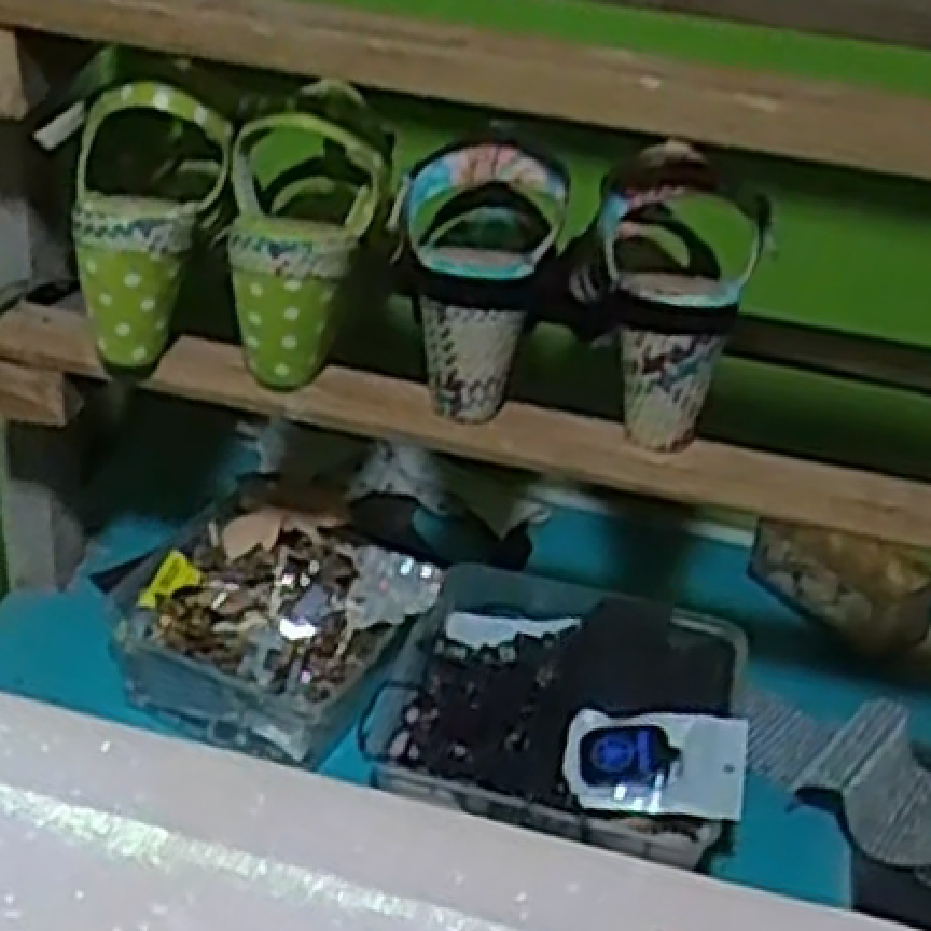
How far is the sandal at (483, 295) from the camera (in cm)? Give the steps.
Endpoints: (527, 145), (435, 410)
Real size ≈ 14.1 cm
Size in pixels = √((527 − 435)² + (410 − 145)²) = 281 px
Focal length ≈ 1470 px
Distance = focal length × real size / size in pixels = 1470 × 14.1 / 281 = 73.8 cm
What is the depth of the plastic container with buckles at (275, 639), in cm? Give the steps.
Endpoints: (384, 493), (204, 740)
Real size ≈ 19.2 cm
Size in pixels = √((384 − 204)² + (740 − 493)²) = 306 px
Distance = focal length × real size / size in pixels = 1470 × 19.2 / 306 = 92.2 cm
